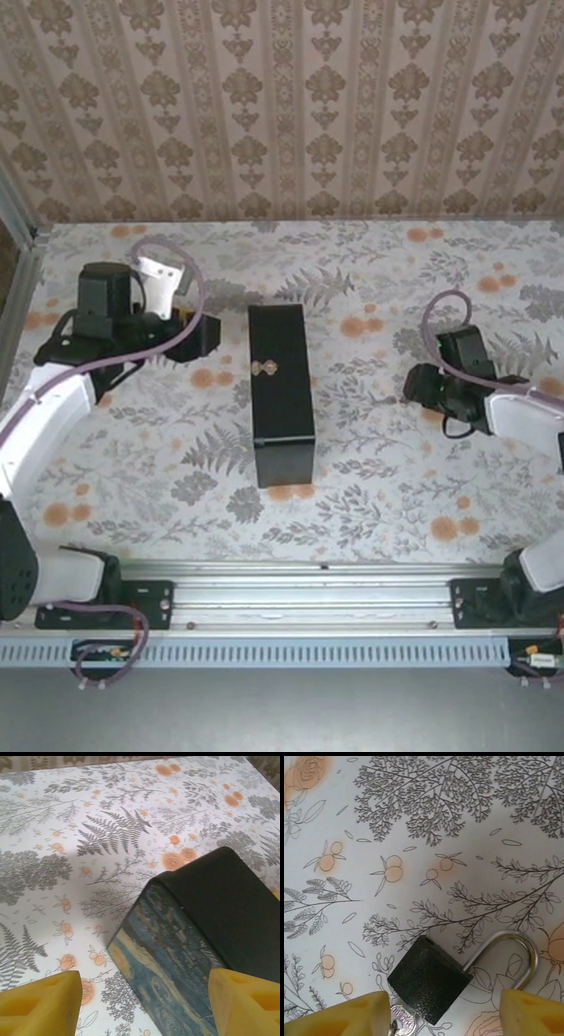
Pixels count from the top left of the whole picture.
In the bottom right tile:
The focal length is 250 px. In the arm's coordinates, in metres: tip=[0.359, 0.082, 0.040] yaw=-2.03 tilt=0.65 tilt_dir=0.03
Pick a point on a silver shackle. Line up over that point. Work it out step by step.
Silver shackle: at (534, 957)
Spot straight below the gripper: (455, 993)
Error right in the picture ≈ 0.034 m
Error up in the picture ≈ 0.016 m
Picture right, in the arm's axes = (cos(yaw), sin(yaw)) = (cos(-2.03), sin(-2.03)) = (-0.443, -0.896)
Picture up, in the arm's axes = (-sin(yaw), cos(yaw)) = (0.896, -0.443)
Move = error right × picture right + error up × picture up = 0.034 × (-0.443, -0.896) + 0.016 × (0.896, -0.443) = (-0.001, -0.038) m
Target = tip + move = (0.359, 0.082) + (-0.001, -0.038) = (0.358, 0.044) m
Length of the move = √((-0.001)² + (-0.038)²) = 0.038 m
Lined up before moving (within 0.02 m)? 0.038 ≥ 0.02, so no
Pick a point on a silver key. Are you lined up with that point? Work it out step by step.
Silver key: at (402, 1020)
Spot straight below the gripper: (455, 993)
Error right in the picture ≈ -0.033 m
Error up in the picture ≈ -0.017 m
Picture right, in the arm's axes = (cos(yaw), sin(yaw)) = (cos(-2.03), sin(-2.03)) = (-0.443, -0.896)
Picture up, in the arm's axes = (-sin(yaw), cos(yaw)) = (0.896, -0.443)
Move = error right × picture right + error up × picture up = -0.033 × (-0.443, -0.896) + (-0.017) × (0.896, -0.443) = (-0.001, 0.037) m
Target = tip + move = (0.359, 0.082) + (-0.001, 0.037) = (0.358, 0.119) m
Length of the move = √((-0.001)² + 0.037²) = 0.037 m
Lined up (within 0.02 m)? 0.037 ≥ 0.02, so no
